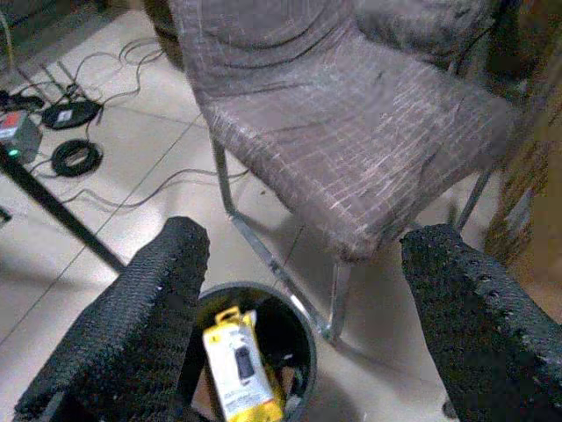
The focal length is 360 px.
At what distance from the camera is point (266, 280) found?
0.845 meters

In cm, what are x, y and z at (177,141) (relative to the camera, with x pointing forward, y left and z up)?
(116.7, 34.4, 21.7)

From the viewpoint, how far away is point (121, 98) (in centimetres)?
135.3

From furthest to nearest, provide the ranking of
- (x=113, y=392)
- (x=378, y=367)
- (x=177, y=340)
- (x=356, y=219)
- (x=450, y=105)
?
(x=378, y=367) → (x=450, y=105) → (x=356, y=219) → (x=177, y=340) → (x=113, y=392)

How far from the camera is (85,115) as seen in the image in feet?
4.208

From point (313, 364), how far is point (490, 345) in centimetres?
46.8

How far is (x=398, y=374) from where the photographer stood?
0.704 metres

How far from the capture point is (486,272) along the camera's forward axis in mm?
72

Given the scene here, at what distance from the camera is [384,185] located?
1.553ft

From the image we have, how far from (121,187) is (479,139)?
3.137ft

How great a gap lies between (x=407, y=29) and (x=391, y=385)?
72.6 centimetres

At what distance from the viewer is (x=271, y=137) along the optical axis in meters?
0.555

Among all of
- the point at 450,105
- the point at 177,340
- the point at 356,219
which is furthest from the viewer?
the point at 450,105

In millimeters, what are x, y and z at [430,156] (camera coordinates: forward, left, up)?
(498, -208, 72)

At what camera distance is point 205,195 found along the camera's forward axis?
3.342 ft

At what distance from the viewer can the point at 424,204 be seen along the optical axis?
490 millimetres

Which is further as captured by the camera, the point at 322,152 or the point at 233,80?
the point at 233,80

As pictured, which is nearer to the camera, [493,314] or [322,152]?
[493,314]

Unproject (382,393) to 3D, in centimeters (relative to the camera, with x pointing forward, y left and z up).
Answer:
(68.7, -19.4, -35.9)

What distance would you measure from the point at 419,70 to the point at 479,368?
0.649 metres

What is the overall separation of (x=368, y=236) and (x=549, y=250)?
0.927 feet

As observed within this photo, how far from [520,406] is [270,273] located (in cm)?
80.4

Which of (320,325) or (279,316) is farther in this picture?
(320,325)
